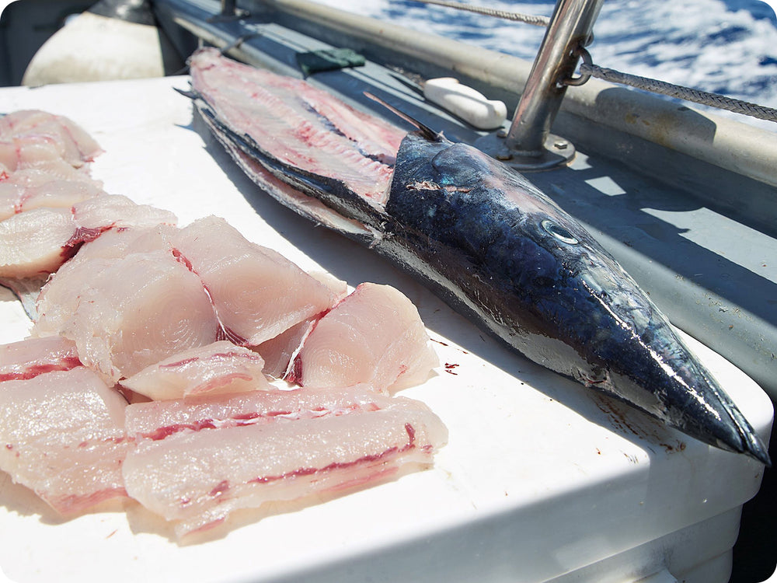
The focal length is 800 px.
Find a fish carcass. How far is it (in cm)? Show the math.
Position in the image: (467, 240)
Edge pixels: (192, 63), (765, 450)
Size in the image = √((765 − 192)² + (450 − 63)²) = 691 px
Physical size ≈ 80.0 cm
Distance from the camera = focal length × physical size ÷ size in the image = 800 × 80.0 ÷ 691 = 92.6 cm
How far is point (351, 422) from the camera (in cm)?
74.2
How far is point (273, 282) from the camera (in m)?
0.842
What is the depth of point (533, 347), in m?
0.853
